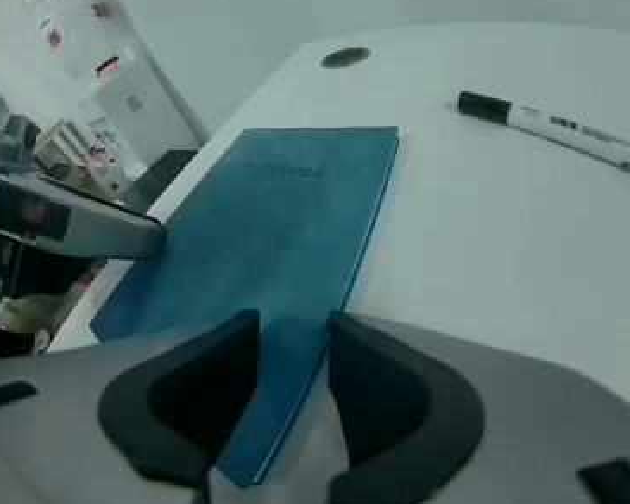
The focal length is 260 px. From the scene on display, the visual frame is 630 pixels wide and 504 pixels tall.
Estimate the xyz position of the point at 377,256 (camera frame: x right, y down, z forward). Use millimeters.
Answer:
(33, 3, 141)

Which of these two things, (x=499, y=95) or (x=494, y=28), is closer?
(x=499, y=95)

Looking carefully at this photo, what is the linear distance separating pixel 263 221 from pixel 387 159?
0.287ft

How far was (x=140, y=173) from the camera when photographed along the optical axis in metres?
0.95

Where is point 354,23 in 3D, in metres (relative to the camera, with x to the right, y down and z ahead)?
(0.109, -0.519, 0.457)

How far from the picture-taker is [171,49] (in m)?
0.66

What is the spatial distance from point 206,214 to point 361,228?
0.339 ft

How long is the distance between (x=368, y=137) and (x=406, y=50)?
20.4 cm

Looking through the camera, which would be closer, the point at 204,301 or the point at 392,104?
the point at 204,301

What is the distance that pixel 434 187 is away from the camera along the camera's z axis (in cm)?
15.1

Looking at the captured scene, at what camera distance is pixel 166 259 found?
0.16 metres

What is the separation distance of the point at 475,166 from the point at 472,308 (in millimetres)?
91

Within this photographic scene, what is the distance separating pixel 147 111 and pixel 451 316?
1.14m

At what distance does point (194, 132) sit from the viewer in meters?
1.04

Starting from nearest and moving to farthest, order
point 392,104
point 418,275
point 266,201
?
point 418,275
point 266,201
point 392,104

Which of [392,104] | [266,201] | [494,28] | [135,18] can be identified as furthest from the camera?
[135,18]

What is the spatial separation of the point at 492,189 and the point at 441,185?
3.1 cm

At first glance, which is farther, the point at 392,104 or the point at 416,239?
the point at 392,104

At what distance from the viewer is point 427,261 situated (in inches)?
5.14

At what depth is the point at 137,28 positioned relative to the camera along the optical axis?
602mm

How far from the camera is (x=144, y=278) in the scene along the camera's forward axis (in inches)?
6.18

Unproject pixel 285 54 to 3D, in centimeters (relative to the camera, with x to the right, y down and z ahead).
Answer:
(-7.2, -54.1, 58.3)

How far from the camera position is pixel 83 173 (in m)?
2.36
